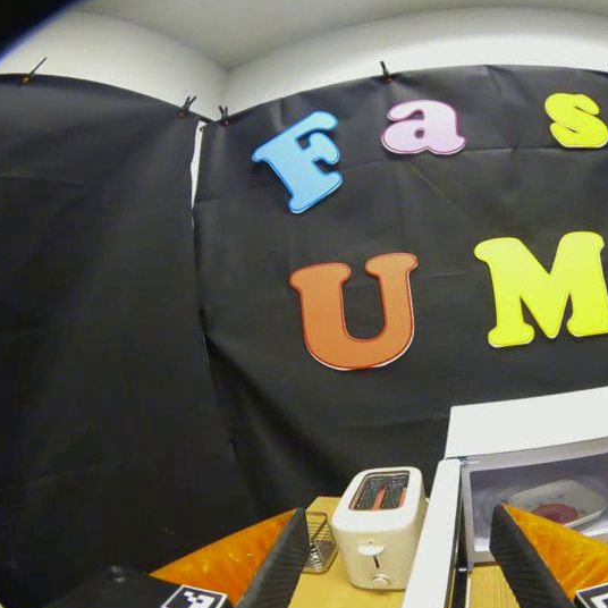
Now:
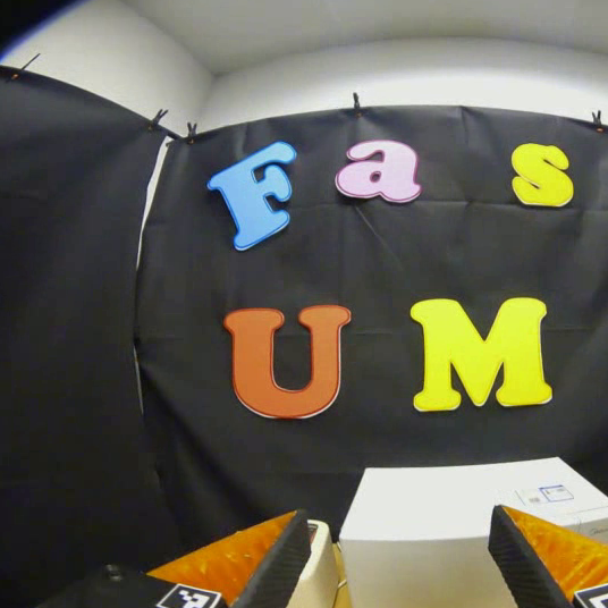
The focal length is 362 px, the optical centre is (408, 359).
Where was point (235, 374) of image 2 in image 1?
[306, 330]
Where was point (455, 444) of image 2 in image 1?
[535, 376]
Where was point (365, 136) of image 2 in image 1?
[401, 98]
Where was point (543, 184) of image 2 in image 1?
[580, 128]
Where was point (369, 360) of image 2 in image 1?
[440, 301]
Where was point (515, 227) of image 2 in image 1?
[561, 168]
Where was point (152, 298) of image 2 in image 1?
[212, 268]
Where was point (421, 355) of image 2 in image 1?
[490, 293]
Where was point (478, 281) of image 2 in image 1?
[535, 220]
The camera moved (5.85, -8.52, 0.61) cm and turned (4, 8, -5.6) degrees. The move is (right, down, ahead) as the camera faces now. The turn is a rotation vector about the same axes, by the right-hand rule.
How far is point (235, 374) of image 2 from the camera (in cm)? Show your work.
In image 1: (306, 330)
Lens distortion: too large to triangulate
Estimated depth ≈ 74.4 cm
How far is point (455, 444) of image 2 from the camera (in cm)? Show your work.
In image 1: (535, 376)
Lens distortion: too large to triangulate
Estimated depth ≈ 80.5 cm
